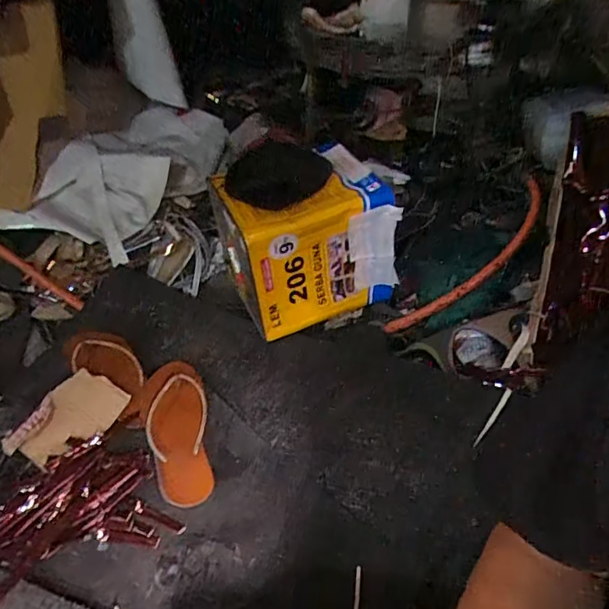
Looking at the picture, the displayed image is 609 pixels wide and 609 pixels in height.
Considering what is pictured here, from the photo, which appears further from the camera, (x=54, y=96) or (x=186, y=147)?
(x=186, y=147)

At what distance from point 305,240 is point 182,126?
0.628 m

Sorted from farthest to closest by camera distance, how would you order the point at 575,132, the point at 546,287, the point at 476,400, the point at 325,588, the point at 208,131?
the point at 208,131
the point at 575,132
the point at 546,287
the point at 476,400
the point at 325,588

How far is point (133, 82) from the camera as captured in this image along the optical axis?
1.209 metres

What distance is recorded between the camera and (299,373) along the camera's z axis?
0.881 m

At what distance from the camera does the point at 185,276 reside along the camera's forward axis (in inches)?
39.47

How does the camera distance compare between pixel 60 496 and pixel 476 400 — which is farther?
pixel 476 400

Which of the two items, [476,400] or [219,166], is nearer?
[476,400]

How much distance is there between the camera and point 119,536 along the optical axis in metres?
0.638

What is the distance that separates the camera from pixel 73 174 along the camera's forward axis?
1.054 meters

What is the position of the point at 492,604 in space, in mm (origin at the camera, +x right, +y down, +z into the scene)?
(128, 205, 343)

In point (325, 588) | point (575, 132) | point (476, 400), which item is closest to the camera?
point (325, 588)

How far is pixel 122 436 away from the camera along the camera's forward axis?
28.67 inches

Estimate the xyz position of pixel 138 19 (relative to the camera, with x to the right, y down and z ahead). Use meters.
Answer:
(-0.362, -0.623, 1.093)

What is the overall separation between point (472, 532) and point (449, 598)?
85mm

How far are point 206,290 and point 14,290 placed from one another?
1.157 ft

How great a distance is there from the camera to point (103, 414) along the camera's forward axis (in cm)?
75.7

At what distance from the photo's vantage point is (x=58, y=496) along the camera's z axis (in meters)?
0.663

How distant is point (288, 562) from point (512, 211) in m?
0.806

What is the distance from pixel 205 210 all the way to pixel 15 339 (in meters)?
0.443

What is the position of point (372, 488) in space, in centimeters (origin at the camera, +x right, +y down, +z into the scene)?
(9.4, 25.4, 69.2)

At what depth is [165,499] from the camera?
0.670 metres

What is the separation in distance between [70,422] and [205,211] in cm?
49.9
